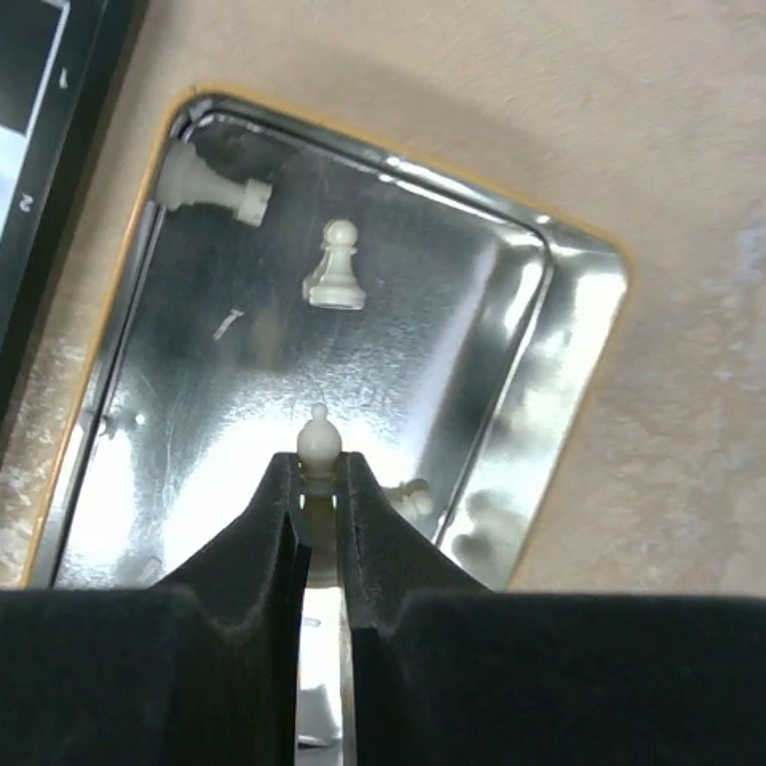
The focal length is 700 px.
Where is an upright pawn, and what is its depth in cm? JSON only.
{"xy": [335, 265], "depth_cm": 18.9}
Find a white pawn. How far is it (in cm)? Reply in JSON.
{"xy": [321, 436], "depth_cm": 14.0}
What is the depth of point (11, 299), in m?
0.179
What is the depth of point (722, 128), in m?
0.208
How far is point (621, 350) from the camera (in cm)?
22.3
